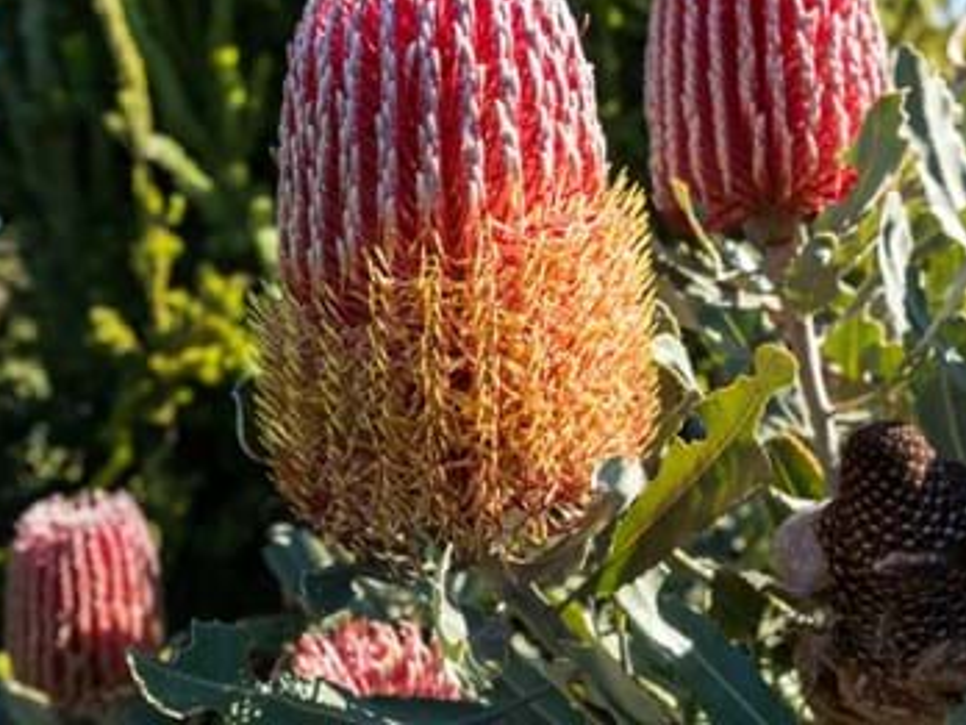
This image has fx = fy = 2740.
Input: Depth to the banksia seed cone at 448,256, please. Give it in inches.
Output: The camera is 21.7 inches from the banksia seed cone at 448,256.
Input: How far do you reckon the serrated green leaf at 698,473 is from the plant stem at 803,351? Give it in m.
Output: Roughly 0.092 meters in a straight line.
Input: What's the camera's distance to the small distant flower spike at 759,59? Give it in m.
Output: Close to 0.639 meters.
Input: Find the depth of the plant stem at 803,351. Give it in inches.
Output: 26.3 inches from the camera.
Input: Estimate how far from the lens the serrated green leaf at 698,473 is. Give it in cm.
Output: Estimated at 58.6 centimeters.
